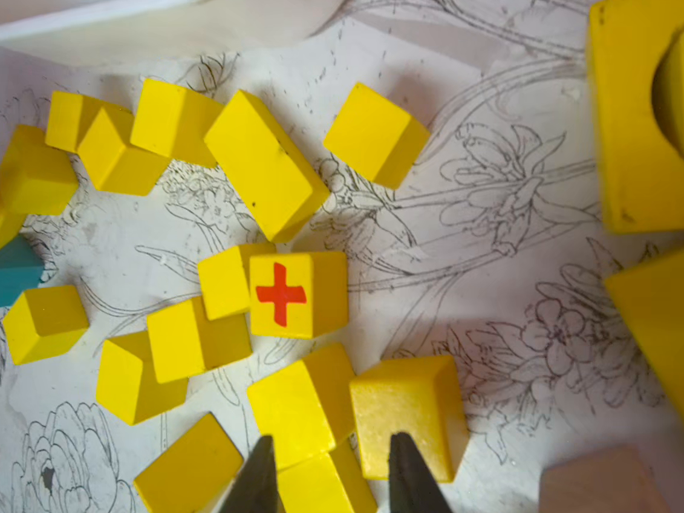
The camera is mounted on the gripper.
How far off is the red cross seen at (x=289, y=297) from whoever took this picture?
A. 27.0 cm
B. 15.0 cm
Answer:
B
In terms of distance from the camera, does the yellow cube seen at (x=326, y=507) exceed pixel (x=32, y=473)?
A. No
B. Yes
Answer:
A
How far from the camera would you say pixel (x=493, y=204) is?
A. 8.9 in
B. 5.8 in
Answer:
B
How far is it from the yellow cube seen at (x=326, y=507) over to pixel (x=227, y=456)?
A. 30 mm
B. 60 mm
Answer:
B
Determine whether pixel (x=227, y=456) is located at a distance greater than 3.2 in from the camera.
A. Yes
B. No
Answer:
A
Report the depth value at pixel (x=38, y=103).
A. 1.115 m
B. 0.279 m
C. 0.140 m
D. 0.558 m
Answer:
B
